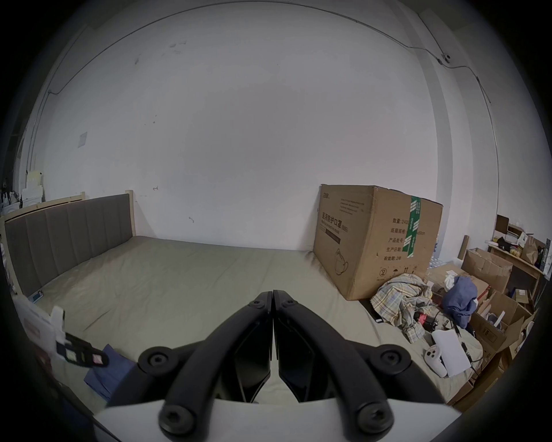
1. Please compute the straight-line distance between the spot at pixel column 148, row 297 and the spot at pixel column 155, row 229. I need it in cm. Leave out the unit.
82.5
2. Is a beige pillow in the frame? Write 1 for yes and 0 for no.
0
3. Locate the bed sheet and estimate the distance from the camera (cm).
column 185, row 278, 65.8 centimetres
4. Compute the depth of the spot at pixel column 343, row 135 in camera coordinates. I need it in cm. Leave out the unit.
103.9
